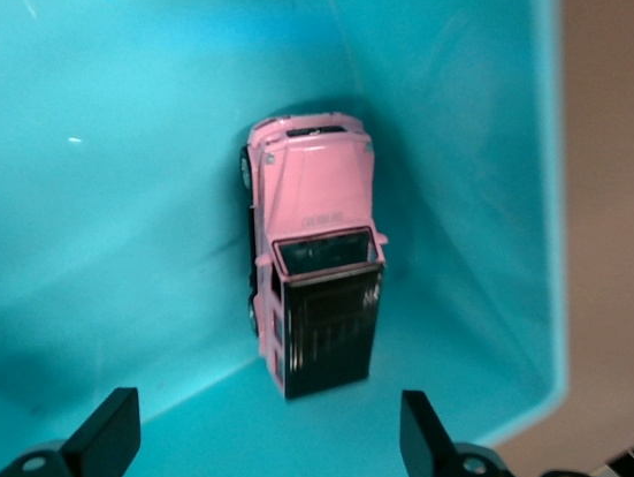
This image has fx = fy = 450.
* **the spot at (x=496, y=269) depth (from camera):** 20 cm
* **lens-to-spot at (x=590, y=207) distance:** 31 cm
* **sensor-to-spot at (x=615, y=148) distance:** 29 cm
* **the spot at (x=407, y=341) observed depth:** 26 cm
* **depth at the spot at (x=305, y=342):** 21 cm
* **the spot at (x=565, y=264) depth estimate:** 34 cm
* **viewer distance to the spot at (x=586, y=23):** 23 cm
